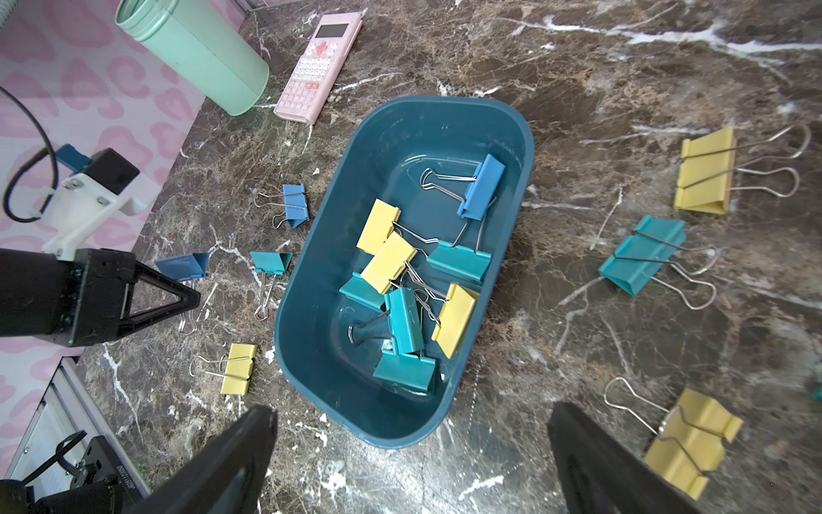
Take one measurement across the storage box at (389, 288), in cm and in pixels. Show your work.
True size ≈ 24.5 cm
Edge pixels: (339, 423), (462, 97)
Size in pixels = sqrt((462 - 339)^2 + (423 - 97)^2) = 348 px
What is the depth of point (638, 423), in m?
0.188
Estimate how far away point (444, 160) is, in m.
0.296
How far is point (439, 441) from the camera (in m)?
0.233
